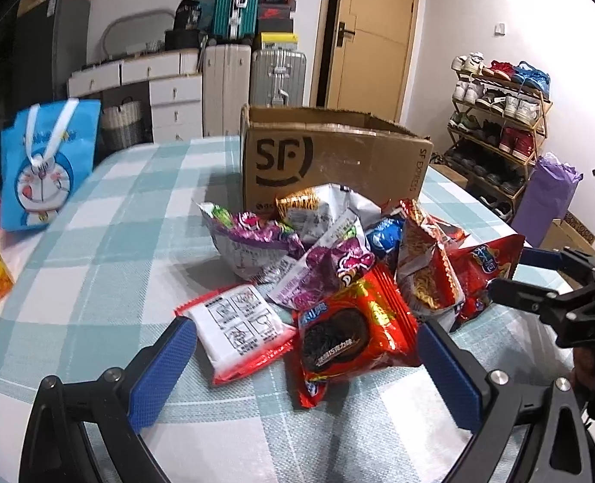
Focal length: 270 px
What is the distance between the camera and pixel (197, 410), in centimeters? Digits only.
12.6
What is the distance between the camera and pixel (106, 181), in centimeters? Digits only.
36.0
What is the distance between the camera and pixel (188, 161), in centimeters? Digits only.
42.8
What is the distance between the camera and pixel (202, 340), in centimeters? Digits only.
14.6
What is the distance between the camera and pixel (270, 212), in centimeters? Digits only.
27.5
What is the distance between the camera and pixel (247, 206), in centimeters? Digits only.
26.7
